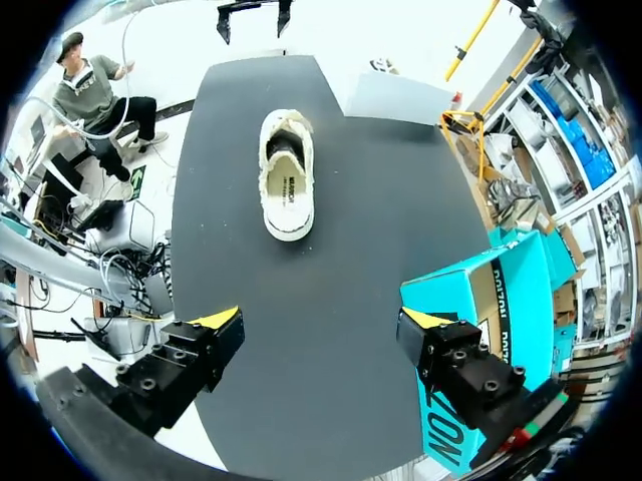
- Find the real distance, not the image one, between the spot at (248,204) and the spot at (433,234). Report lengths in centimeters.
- approximately 35.2 cm
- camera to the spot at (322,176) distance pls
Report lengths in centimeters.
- approximately 37.8 cm
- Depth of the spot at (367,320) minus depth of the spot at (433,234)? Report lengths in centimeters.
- approximately -6.9 cm
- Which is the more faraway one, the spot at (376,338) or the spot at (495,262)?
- the spot at (495,262)
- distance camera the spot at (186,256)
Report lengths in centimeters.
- approximately 29.4 cm
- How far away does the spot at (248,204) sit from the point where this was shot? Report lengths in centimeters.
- approximately 33.8 cm
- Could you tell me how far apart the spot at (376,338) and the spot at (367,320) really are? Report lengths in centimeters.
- approximately 3.5 cm
